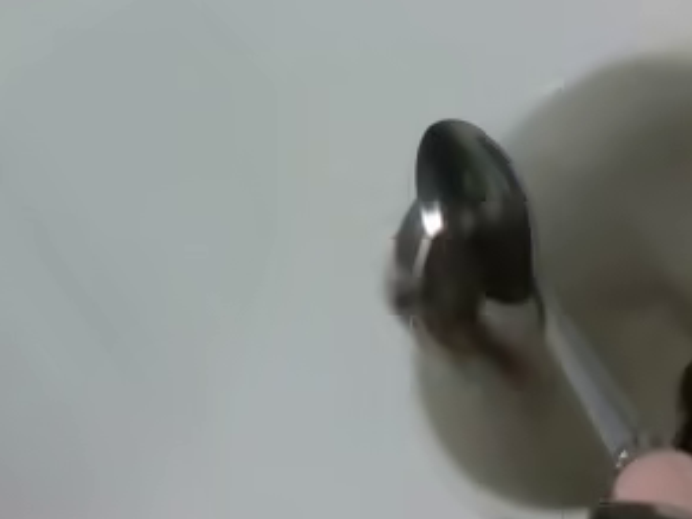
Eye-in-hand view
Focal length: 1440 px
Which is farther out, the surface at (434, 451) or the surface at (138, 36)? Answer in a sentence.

When the surface at (434, 451) and the surface at (138, 36) are compared by camera distance, the farther is the surface at (138, 36).

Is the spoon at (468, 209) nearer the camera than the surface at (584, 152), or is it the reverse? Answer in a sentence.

Between the spoon at (468, 209) and the surface at (584, 152), the one closer to the camera is the spoon at (468, 209).

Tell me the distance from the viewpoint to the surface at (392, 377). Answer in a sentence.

The surface at (392, 377) lies at roughly 38.9 cm from the camera.

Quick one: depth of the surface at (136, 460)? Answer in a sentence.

Along the camera's viewing axis, the surface at (136, 460) is 45.9 cm out.

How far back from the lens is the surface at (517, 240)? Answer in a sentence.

The range from the camera to the surface at (517, 240) is 21.0 cm.

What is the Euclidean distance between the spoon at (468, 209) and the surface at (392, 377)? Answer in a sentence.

A straight line from the spoon at (468, 209) to the surface at (392, 377) would be 18.2 cm long.

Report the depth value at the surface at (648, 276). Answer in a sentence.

In camera coordinates, the surface at (648, 276) has a depth of 25.6 cm.

